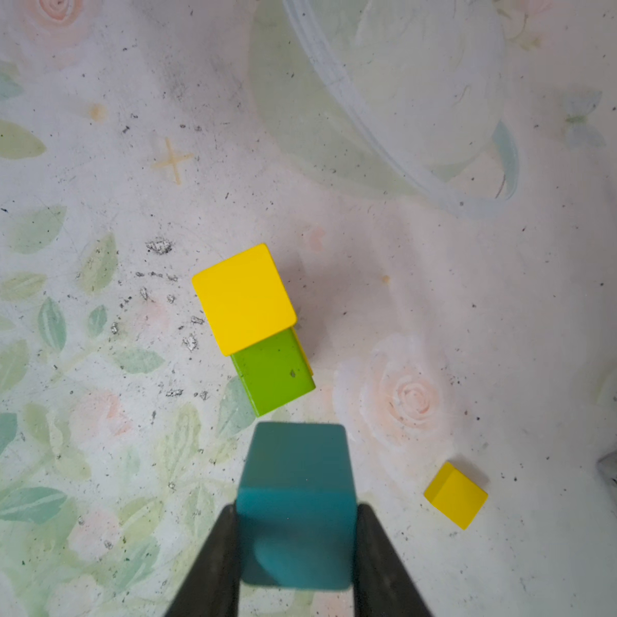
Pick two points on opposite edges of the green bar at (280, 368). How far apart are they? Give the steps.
Physical span ≈ 2.9 cm
Opposite edges: (243, 386), (305, 357)
Span in pixels = sqrt((305 - 243)^2 + (386 - 357)^2) = 68 px
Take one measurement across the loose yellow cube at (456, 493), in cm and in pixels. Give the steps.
Physical span ≈ 3.0 cm
Opposite edges: (442, 512), (469, 478)
Span in pixels = sqrt((469 - 442)^2 + (512 - 478)^2) = 43 px
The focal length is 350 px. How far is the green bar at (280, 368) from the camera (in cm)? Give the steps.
Distance from the camera = focal length * physical span / span in pixels = 350 * 2.9 / 68 = 14.9 cm
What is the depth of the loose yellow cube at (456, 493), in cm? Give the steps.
Distance from the camera = focal length * physical span / span in pixels = 350 * 3.0 / 43 = 24.4 cm
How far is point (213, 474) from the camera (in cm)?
25.6
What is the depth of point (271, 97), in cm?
25.7
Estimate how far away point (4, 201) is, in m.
0.25
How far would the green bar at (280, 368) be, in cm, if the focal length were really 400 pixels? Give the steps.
Distance from the camera = focal length * physical span / span in pixels = 400 * 2.9 / 68 = 17.1 cm
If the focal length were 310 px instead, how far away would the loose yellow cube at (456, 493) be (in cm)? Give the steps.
Distance from the camera = focal length * physical span / span in pixels = 310 * 3.0 / 43 = 21.6 cm
